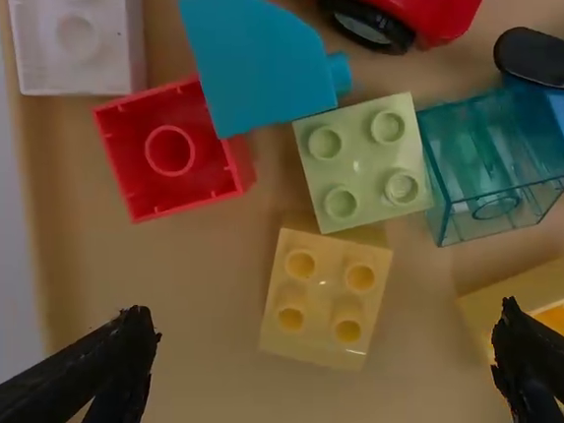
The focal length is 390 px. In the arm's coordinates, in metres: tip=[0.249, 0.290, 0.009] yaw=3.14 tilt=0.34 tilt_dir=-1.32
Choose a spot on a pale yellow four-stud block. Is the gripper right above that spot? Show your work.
Pale yellow four-stud block: pixel (326, 295)
Going straight down, the gripper lands at: (327, 304)
Error right in the picture ≈ 0.000 m
Error up in the picture ≈ 0.002 m
Picture right, in the arm's axes = (cos(yaw), sin(yaw)) = (cos(3.14), sin(3.14)) = (-1.000, 0.002)
Picture up, in the arm's axes = (-sin(yaw), cos(yaw)) = (-0.002, -1.000)
Move = error right × picture right + error up × picture up = 0.000 × (-1.000, 0.002) + 0.002 × (-0.002, -1.000) = (0.000, -0.002) m
New position = tip + move = (0.249, 0.290) + (0.000, -0.002) = (0.249, 0.288) m
Length of the move = √(0.000² + (-0.002)²) = 0.002 m
Lined up (within 0.02 m)? 0.002 < 0.02, so yes
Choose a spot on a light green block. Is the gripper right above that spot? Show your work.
Light green block: pixel (363, 162)
Going straight down, the gripper lands at: (327, 304)
Error right in the picture ≈ 0.010 m
Error up in the picture ≈ 0.040 m
Picture right, in the arm's axes = (cos(yaw), sin(yaw)) = (cos(3.14), sin(3.14)) = (-1.000, 0.002)
Picture up, in the arm's axes = (-sin(yaw), cos(yaw)) = (-0.002, -1.000)
Move = error right × picture right + error up × picture up = 0.010 × (-1.000, 0.002) + 0.040 × (-0.002, -1.000) = (-0.010, -0.040) m
New position = tip + move = (0.249, 0.290) + (-0.010, -0.040) = (0.239, 0.250) m
Length of the move = √((-0.010)² + (-0.040)²) = 0.041 m
Lined up (within 0.02 m)? 0.041 ≥ 0.02, so no
